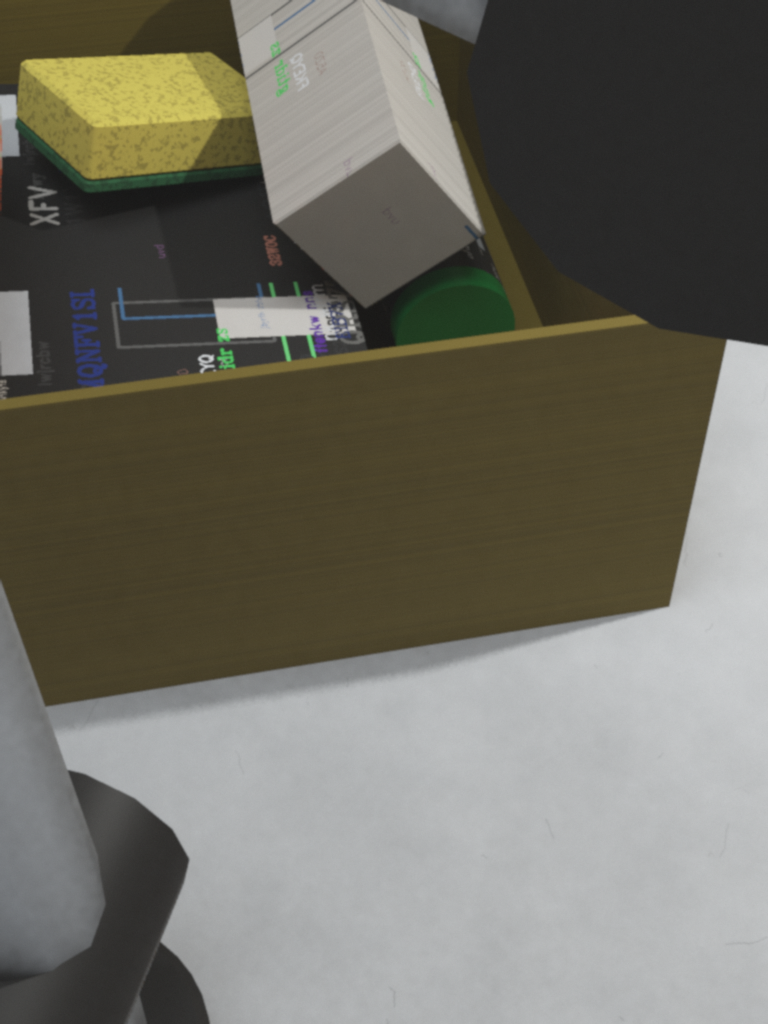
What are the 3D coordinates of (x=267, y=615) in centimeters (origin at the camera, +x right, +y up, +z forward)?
(-4.8, -4.3, 62.2)

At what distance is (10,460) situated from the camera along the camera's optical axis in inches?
20.94

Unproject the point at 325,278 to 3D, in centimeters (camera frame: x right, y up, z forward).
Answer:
(-2.9, 11.4, 73.7)

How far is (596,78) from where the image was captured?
18.9cm

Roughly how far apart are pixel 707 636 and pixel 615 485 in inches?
3.90

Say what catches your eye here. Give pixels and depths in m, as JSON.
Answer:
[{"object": "sponge", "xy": [139, 119], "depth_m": 0.713}]

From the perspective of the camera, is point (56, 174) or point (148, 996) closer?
point (148, 996)

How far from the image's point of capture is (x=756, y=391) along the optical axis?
770 millimetres

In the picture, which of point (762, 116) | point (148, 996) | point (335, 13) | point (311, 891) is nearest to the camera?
point (762, 116)

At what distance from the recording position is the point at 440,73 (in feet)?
2.98

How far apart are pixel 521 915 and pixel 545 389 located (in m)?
0.20

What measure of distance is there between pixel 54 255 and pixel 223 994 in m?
0.36

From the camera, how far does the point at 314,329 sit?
0.71m

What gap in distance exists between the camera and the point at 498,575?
24.93 inches

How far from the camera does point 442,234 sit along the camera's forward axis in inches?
27.29

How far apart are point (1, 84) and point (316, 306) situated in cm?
24.7

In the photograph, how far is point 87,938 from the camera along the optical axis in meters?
0.42

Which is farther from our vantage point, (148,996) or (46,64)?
(46,64)
